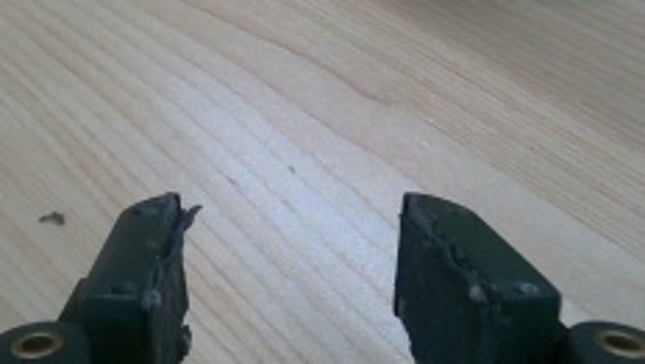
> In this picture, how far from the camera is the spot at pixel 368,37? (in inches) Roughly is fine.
8 inches
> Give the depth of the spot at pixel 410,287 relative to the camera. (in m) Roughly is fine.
0.10 meters
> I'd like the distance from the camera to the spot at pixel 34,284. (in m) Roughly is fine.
0.17 meters
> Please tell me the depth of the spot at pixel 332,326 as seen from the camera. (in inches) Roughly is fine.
6 inches
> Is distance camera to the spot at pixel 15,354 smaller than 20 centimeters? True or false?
true
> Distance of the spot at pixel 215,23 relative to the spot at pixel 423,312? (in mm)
139 millimeters
